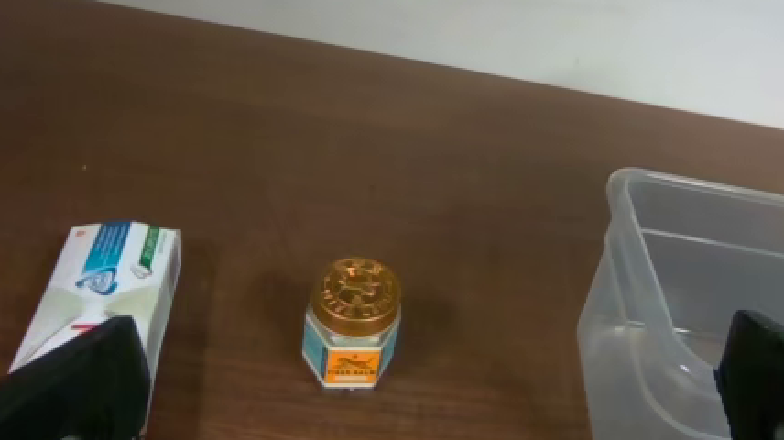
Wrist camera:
What is the projected distance from the fingertips to the box @ [118, 268] along the approach direction?
[a] 0.03m
[b] 0.15m
[c] 0.07m
[d] 0.02m
=> [b]
Along the approach vector, what's the offset from the TCP to the small gold-lidded jar?
[a] 0.07m
[b] 0.23m
[c] 0.13m
=> [c]
Sideways move to line up with the box @ [118, 268], please.
[a] right 0.15m
[b] left 0.15m
=> [b]
Left or right: where is the small gold-lidded jar relative to the jaws?
[a] right
[b] left
=> [b]
